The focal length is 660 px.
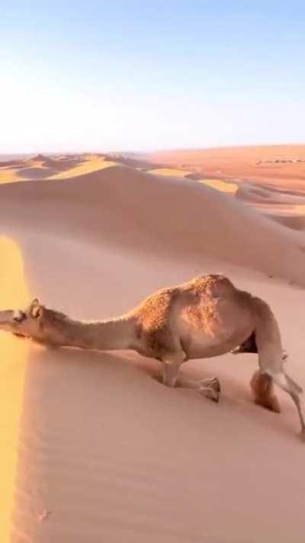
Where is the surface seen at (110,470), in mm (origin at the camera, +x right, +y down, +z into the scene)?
(-225, 1072, 3596)

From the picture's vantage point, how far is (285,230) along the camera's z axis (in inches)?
656

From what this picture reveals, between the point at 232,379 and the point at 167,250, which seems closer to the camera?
the point at 232,379

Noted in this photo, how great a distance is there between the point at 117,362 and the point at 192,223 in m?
10.3

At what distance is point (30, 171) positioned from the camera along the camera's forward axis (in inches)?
1066

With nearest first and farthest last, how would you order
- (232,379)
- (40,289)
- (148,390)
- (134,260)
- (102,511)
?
(102,511) → (148,390) → (232,379) → (40,289) → (134,260)

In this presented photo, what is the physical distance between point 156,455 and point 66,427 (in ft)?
1.83

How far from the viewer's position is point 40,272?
8945 mm

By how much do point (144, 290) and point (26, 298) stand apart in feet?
10.5

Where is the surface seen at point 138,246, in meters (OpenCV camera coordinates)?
(-0.31, -0.55, 14.42)

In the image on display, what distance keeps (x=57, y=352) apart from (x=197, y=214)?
424 inches

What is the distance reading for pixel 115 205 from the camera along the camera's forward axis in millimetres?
15797

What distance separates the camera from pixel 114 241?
1444 cm

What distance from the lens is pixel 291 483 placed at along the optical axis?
14.0 ft

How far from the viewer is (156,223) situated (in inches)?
599

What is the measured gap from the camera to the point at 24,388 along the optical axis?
4418 mm

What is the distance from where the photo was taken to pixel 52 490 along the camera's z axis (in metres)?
3.24

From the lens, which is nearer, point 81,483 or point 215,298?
point 81,483

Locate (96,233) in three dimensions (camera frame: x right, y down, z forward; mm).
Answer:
(-1243, -846, 14750)

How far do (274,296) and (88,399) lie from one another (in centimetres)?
807

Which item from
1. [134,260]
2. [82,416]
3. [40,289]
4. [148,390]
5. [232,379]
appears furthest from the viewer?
[134,260]

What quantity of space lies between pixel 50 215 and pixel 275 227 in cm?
546

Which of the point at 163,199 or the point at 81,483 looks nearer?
the point at 81,483
